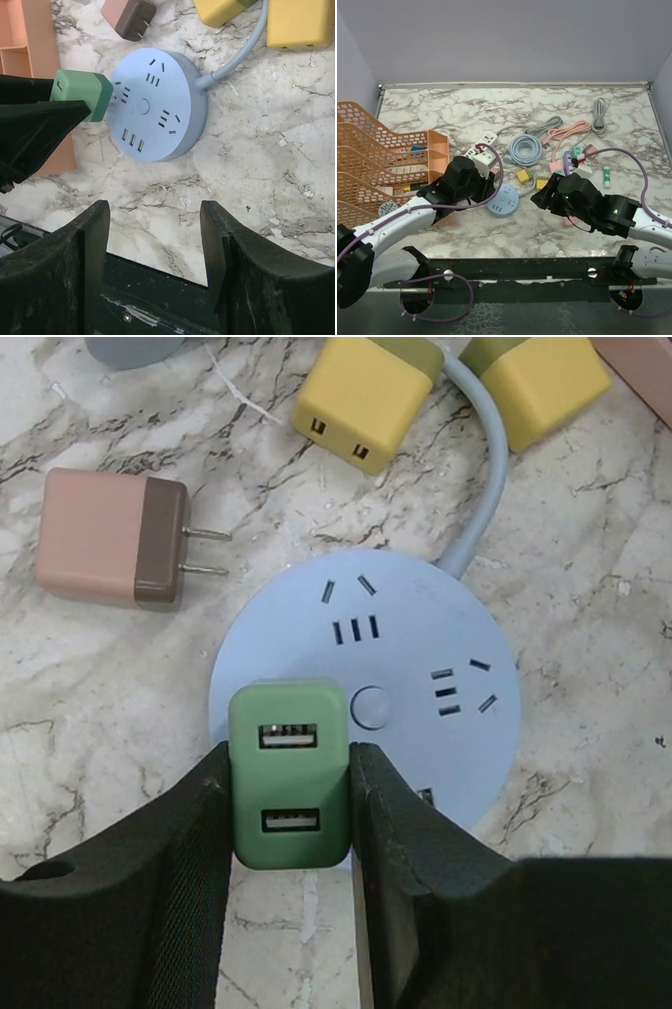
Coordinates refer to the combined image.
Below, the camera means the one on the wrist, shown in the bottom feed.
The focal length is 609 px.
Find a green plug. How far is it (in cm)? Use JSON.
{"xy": [289, 718], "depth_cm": 12.8}
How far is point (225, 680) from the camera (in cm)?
19.5
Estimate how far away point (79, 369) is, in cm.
22.0
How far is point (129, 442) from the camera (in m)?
0.222
